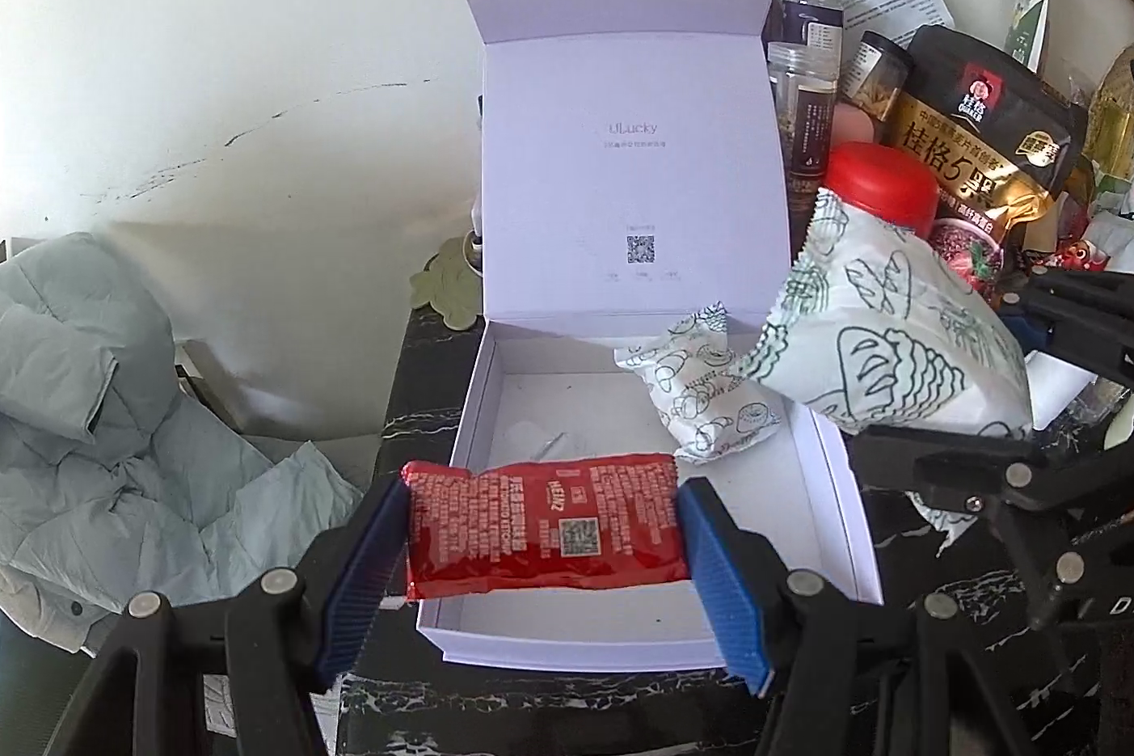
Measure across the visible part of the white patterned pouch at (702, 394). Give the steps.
Physical size: about 8.7 cm
Edges: (668, 332), (734, 450)
Apparent size = sqrt((734 - 668)^2 + (450 - 332)^2) = 135 px
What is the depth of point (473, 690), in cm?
22.1
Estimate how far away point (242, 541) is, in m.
0.519
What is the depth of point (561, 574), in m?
0.103
